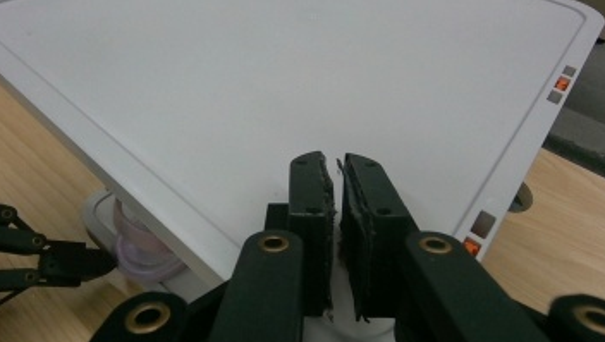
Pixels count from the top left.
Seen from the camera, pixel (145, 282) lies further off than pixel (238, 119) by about 118 millimeters.
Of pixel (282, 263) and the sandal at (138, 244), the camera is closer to pixel (282, 263).
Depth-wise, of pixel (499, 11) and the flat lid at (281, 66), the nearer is the flat lid at (281, 66).
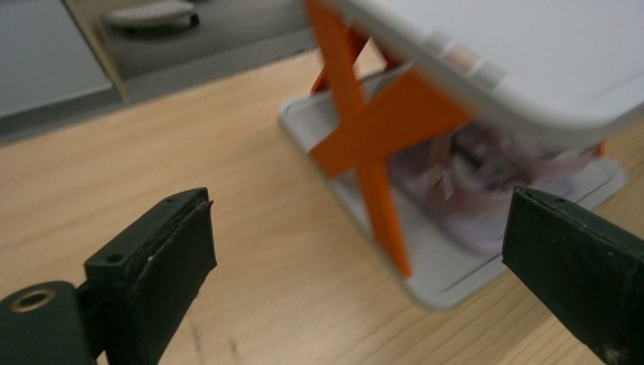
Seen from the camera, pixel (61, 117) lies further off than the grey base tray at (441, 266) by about 1029 millimeters.
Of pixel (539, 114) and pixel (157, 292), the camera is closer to pixel (157, 292).
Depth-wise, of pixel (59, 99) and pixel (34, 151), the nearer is pixel (34, 151).
